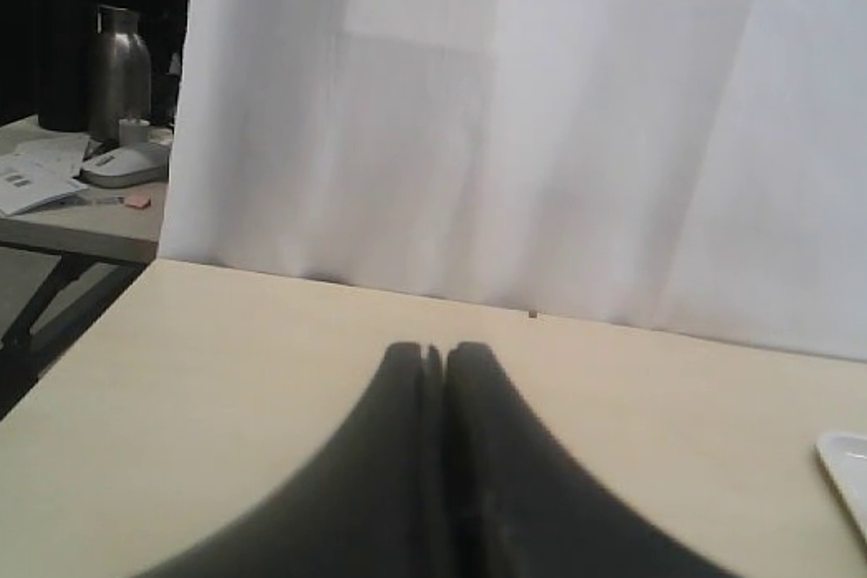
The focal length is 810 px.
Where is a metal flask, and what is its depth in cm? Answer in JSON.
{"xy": [118, 80], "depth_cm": 96.5}
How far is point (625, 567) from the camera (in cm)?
6.1
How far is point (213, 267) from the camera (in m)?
0.711
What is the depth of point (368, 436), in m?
0.087
